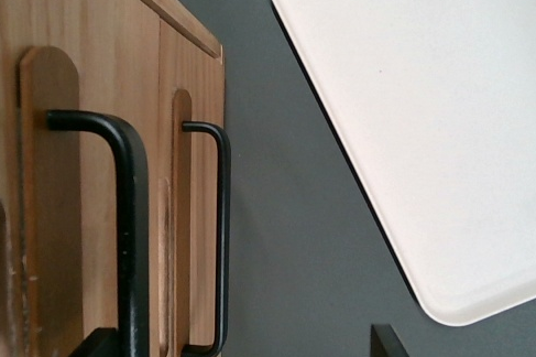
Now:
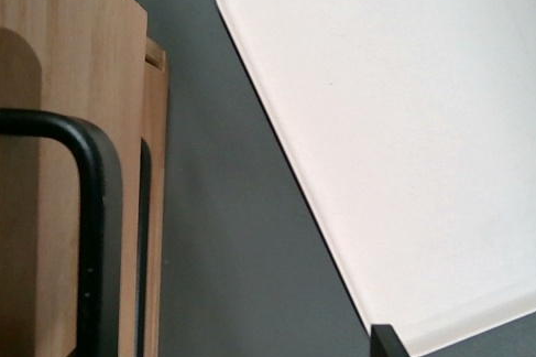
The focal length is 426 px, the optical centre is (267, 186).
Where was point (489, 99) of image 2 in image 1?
[533, 81]
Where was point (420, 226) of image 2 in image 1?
[468, 203]
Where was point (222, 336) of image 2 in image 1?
[281, 309]
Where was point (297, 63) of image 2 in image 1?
[348, 51]
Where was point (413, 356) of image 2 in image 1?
[461, 324]
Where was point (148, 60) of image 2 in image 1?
[209, 53]
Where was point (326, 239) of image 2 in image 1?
[378, 217]
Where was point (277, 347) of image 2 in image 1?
[333, 318]
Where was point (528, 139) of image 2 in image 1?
out of view
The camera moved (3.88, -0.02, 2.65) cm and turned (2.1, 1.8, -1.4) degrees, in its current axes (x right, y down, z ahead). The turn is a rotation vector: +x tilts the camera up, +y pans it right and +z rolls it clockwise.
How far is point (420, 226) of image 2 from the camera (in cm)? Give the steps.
Same point in image 1: (468, 203)
Lens distortion: small
Corrected for the turn = (468, 203) rotated by (-2.1, -1.8, 1.4) degrees = (452, 223)
Parallax in x = 452 - 420 = 32 px
Pixels from centre = 452 - 267 = 185 px
Depth = (focal length * move right - pixels from centre * move ahead) / parallax = (426 * 3.88 - 185 * 2.65) / 32 = (1652.88 - 490.25) / 32 = 1162.63 / 32 = 36.3 cm
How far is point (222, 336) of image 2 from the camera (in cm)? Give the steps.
Same point in image 1: (281, 309)
Lens distortion: small
Corrected for the turn = (281, 309) rotated by (-2.1, -1.8, 1.4) degrees = (264, 326)
Parallax in x = 264 - 222 = 42 px
Pixels from centre = 264 - 267 = -3 px
Depth = (focal length * move right - pixels from centre * move ahead) / parallax = (426 * 3.88 - (-3) * 2.65) / 42 = (1652.88 - (-7.95)) / 42 = 1660.83 / 42 = 39.5 cm
